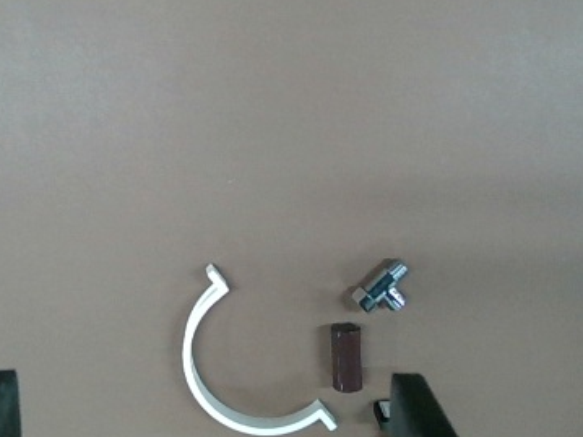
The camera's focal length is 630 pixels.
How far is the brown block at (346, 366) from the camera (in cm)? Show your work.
Physical size: about 6.7 cm
Edge pixels: (345, 324), (348, 392)
Apparent size = sqrt((348 - 345)^2 + (392 - 324)^2) = 68 px
Depth = focal length * physical size / apparent size = 630 * 6.7 / 68 = 62.1 cm
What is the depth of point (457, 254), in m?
0.627
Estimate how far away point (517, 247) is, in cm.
62.9
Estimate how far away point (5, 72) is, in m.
0.600
